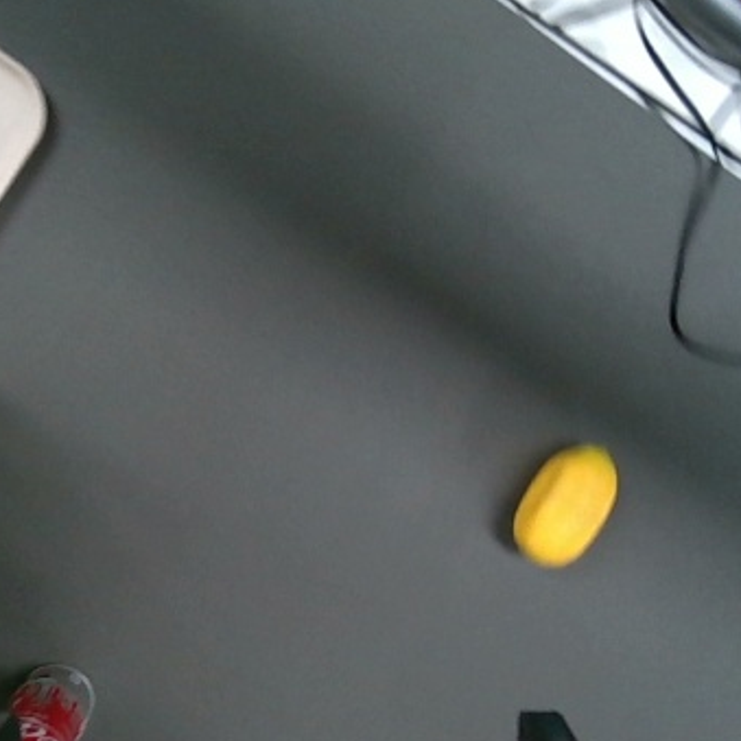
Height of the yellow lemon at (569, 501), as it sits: 2 inches
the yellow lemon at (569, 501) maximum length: 3 inches
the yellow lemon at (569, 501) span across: 2 inches
